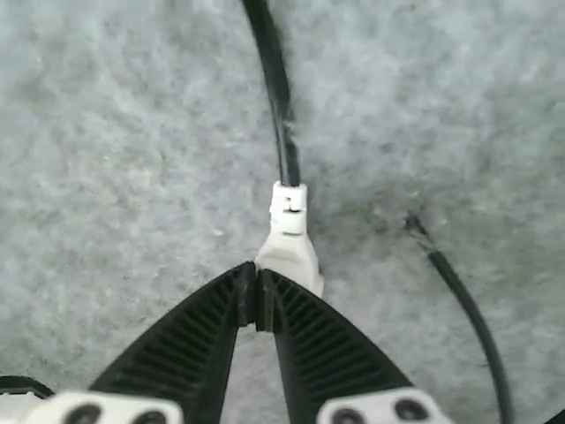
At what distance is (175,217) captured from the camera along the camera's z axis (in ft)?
0.41

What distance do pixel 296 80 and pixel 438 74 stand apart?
0.03 metres

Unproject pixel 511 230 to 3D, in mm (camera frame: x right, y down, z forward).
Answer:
(66, 6, 115)

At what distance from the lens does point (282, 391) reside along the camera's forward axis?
171 millimetres

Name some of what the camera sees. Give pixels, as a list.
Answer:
- white two-prong plug (290,246)
- black cable (274,97)

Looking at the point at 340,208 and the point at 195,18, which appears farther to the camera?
the point at 340,208

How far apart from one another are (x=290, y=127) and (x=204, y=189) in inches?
1.29

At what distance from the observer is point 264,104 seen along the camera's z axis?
0.337 feet

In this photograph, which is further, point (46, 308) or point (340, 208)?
point (46, 308)

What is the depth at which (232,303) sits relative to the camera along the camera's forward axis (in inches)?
4.37

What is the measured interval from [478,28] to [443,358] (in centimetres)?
11.2

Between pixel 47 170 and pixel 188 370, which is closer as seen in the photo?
pixel 188 370

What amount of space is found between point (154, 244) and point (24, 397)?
138 mm

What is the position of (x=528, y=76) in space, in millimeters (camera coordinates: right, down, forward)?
(57, -30, 92)

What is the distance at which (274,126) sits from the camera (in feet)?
0.35

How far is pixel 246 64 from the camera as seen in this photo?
9.8 centimetres

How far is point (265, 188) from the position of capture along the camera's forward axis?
11.7 centimetres

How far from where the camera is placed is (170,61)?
0.10 meters
